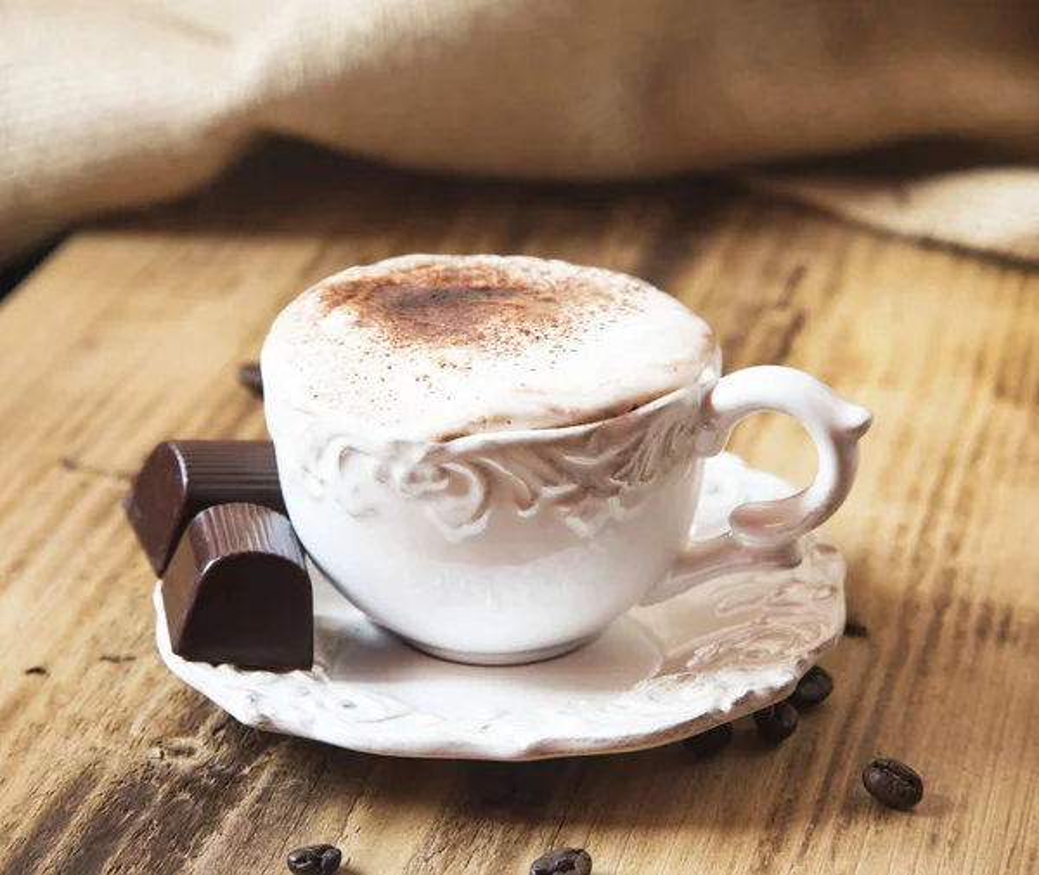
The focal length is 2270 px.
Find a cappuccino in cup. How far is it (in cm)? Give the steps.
Position in the image: (522, 447)
Edge pixels: (267, 421), (849, 484)
Size in pixels = sqrt((849 - 267)^2 + (484 - 421)^2) = 585 px
Physical size ≈ 10.8 cm
Depth = focal length * physical size / size in pixels = 2270 * 10.8 / 585 = 41.9 cm
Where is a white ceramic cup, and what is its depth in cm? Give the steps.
Position in the image: (548, 513)
Edge pixels: (309, 550), (854, 466)
Size in pixels = sqrt((854 - 309)^2 + (550 - 466)^2) = 551 px
Physical size ≈ 10.2 cm
Depth = focal length * physical size / size in pixels = 2270 * 10.2 / 551 = 42.0 cm
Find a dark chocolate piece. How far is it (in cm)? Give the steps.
Position in the image: (241, 591)
Edge pixels: (212, 508), (267, 669)
Size in pixels = sqrt((267 - 212)^2 + (669 - 508)^2) = 170 px
Physical size ≈ 3.2 cm
Depth = focal length * physical size / size in pixels = 2270 * 3.2 / 170 = 42.7 cm
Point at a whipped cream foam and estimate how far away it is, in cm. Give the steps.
Position in the image: (480, 345)
Edge pixels: (262, 356), (712, 338)
Size in pixels = sqrt((712 - 262)^2 + (356 - 338)^2) = 450 px
Physical size ≈ 8.4 cm
Depth = focal length * physical size / size in pixels = 2270 * 8.4 / 450 = 42.4 cm
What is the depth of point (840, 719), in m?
0.449
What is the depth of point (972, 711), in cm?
45.4
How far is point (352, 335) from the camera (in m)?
0.430
